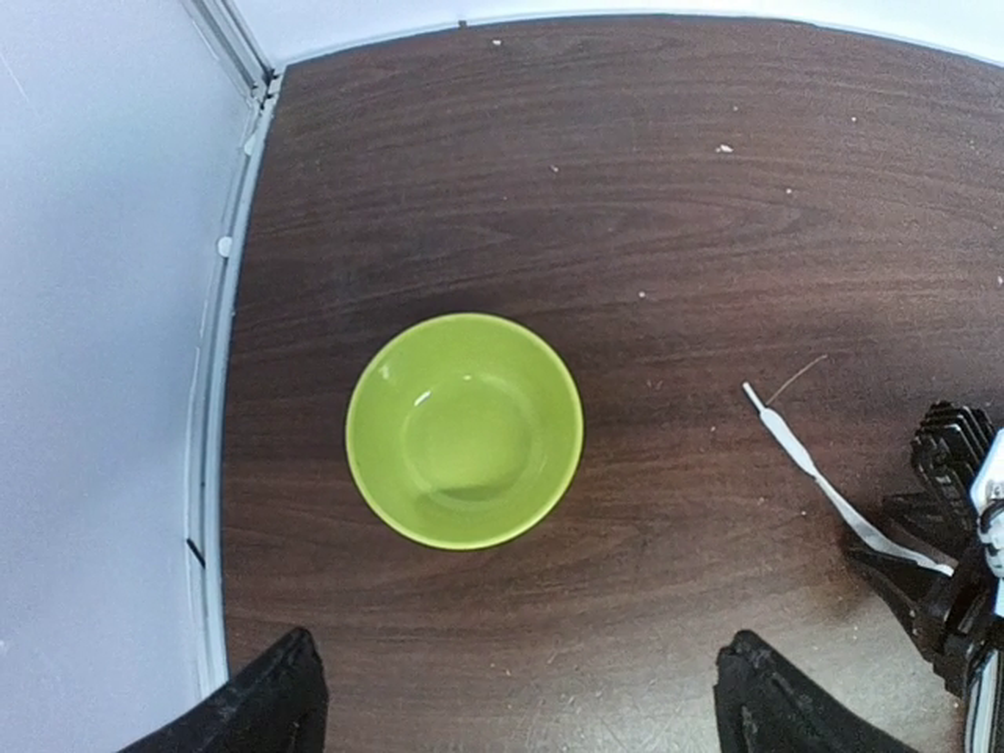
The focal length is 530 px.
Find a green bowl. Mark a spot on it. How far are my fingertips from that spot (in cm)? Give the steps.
Where the fingertips would meet: at (521, 666), depth ≈ 9.3 cm
Green bowl: at (465, 411), depth ≈ 28.9 cm
Ahead = object depth − fingertip depth = 28.9 − 9.3 = 19.6 cm
Right of the fingertips ≈ -2.9 cm
Down from the fingertips ≈ -4.2 cm
Straight-line distance = √(ahead² + right² + down²) = √(19.6² + (-2.9)² + (-4.2)²) = 20.3 cm
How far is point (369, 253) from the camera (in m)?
0.338
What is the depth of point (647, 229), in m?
0.323
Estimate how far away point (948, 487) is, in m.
0.152
